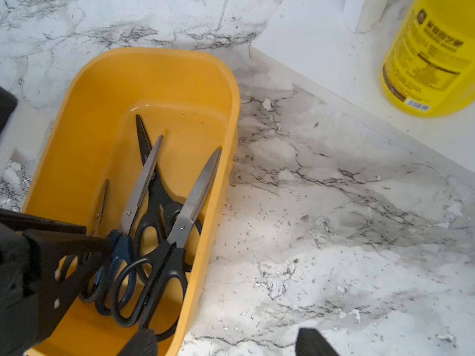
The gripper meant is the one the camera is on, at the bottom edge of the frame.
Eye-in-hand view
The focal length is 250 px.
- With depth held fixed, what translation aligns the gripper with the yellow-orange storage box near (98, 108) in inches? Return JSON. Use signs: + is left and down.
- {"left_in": 4.7, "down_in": -2.2}
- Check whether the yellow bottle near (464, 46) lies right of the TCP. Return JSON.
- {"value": true}
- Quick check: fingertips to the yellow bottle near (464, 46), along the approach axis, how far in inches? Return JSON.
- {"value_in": 3.9}
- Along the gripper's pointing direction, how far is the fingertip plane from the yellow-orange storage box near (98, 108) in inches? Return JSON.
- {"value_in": 7.7}
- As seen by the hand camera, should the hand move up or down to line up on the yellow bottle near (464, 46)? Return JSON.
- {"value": "up"}
